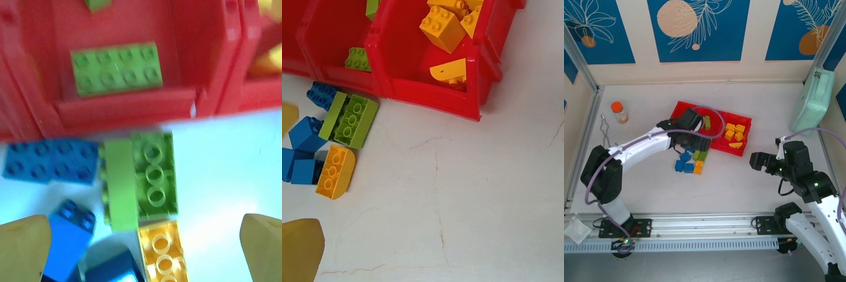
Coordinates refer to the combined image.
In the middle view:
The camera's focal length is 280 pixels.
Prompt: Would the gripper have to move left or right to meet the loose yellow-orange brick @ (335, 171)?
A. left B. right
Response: A.

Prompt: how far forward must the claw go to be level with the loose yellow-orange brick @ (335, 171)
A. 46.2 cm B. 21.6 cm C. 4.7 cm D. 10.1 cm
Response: B.

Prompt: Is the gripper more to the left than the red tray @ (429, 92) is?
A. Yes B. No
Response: B.

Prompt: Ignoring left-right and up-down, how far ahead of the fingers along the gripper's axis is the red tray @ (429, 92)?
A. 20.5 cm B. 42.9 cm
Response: A.

